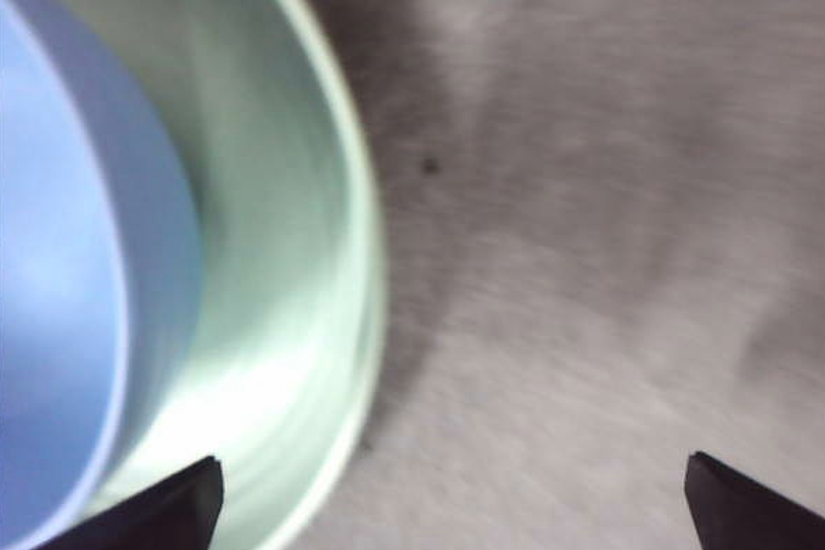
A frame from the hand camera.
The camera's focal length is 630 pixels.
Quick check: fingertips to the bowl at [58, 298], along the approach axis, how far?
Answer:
about 63 millimeters
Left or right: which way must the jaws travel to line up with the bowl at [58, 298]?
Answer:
left
